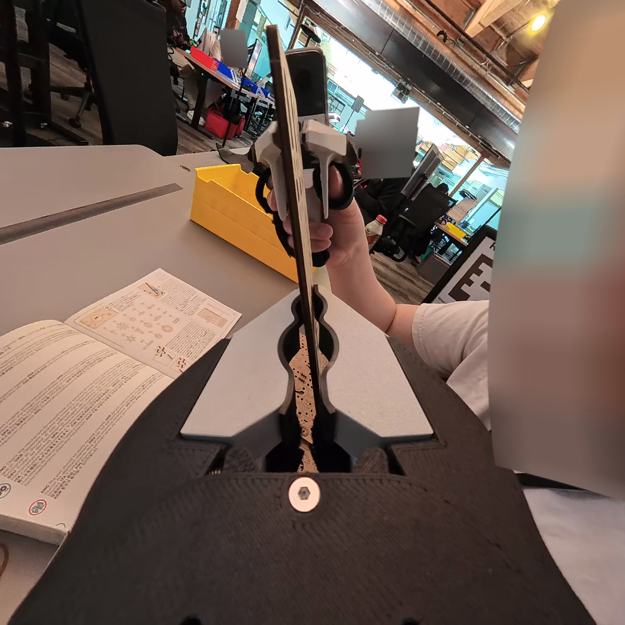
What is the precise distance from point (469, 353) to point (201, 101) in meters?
4.660

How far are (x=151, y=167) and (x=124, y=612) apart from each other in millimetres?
799

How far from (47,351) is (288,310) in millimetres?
247

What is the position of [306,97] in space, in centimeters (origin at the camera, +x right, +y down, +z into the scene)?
(-0.6, -21.0, 25.6)

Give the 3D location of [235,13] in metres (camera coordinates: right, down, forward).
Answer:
(-1.282, -4.980, 4.368)

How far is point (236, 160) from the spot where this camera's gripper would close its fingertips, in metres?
1.203

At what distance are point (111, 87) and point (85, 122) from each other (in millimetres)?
2324

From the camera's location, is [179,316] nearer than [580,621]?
No

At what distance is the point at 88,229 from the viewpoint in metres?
0.384

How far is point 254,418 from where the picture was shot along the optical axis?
0.223 ft

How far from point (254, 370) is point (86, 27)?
984 millimetres

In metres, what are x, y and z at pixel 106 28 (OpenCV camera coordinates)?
(-0.513, -0.707, 0.652)

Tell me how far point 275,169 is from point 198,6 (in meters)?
5.901

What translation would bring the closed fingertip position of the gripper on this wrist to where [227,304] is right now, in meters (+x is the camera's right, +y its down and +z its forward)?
(-0.135, 0.002, 0.267)

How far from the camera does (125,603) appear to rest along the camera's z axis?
3.9cm

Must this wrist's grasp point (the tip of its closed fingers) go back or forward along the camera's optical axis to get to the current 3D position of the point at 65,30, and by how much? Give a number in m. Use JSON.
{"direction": "forward", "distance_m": 1.721}

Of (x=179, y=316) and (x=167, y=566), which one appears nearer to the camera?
(x=167, y=566)

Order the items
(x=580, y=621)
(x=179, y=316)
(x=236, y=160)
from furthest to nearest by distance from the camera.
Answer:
(x=236, y=160) > (x=179, y=316) > (x=580, y=621)

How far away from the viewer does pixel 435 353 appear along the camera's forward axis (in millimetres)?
404

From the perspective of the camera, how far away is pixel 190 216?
54.5 cm

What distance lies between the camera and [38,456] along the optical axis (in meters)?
0.188

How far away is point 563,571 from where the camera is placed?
0.631ft

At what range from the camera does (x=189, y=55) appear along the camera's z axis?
3.141 meters

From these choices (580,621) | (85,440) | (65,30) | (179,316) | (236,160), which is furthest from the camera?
(65,30)

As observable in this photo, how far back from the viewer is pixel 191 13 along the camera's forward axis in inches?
148.85

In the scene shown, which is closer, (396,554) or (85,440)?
(396,554)

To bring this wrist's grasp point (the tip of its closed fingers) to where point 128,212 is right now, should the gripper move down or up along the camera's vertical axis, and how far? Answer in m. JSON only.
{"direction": "up", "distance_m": 0.163}
